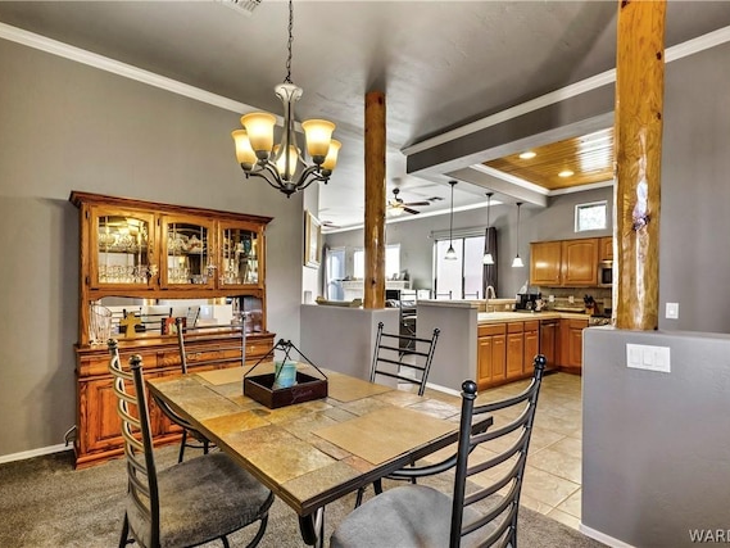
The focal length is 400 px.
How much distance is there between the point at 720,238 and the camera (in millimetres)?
2829

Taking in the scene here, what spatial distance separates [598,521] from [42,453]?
364 cm

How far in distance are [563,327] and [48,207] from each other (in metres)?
6.35

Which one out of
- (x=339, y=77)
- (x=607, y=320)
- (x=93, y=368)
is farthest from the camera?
(x=607, y=320)

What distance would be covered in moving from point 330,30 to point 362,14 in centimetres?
27

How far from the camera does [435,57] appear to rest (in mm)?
3172

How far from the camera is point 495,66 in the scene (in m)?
3.30

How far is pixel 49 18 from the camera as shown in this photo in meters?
2.65

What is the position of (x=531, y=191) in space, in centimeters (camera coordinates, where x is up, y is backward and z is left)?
(138, -685, -280)

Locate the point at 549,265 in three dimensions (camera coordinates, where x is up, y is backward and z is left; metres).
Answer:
(0.15, -6.95, -3.14)

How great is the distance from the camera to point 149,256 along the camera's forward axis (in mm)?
3090

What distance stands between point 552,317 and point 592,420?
415 centimetres

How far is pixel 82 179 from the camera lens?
308 centimetres

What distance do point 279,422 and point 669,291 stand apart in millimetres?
3004

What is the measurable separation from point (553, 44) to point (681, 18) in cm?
75

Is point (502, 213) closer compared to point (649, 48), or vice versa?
point (649, 48)

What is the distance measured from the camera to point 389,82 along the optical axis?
3.57m

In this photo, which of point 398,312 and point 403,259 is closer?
point 398,312

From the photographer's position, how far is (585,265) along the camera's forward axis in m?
6.46

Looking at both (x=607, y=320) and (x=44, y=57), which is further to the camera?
(x=607, y=320)

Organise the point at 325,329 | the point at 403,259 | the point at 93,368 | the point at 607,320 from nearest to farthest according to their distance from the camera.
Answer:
the point at 93,368 → the point at 325,329 → the point at 607,320 → the point at 403,259

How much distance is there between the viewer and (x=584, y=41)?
2962mm

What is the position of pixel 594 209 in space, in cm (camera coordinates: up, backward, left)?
(104, -663, -372)
